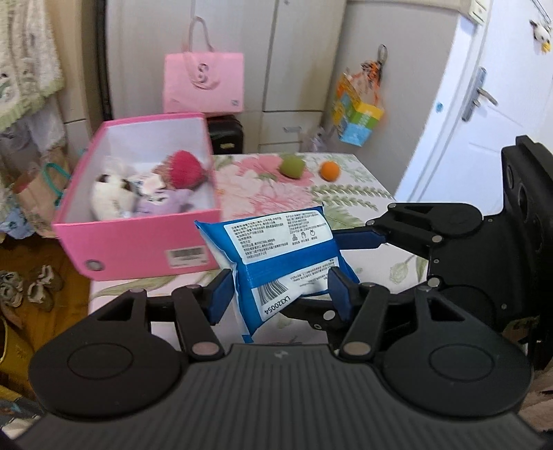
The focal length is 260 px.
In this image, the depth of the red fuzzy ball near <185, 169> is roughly 39.6 cm.
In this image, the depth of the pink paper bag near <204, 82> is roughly 86.2 cm.
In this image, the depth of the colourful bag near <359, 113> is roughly 87.1 cm.
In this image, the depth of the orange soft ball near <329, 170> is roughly 52.1 cm.
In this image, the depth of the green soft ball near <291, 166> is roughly 50.9 cm.
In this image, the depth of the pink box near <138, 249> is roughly 26.2 cm.
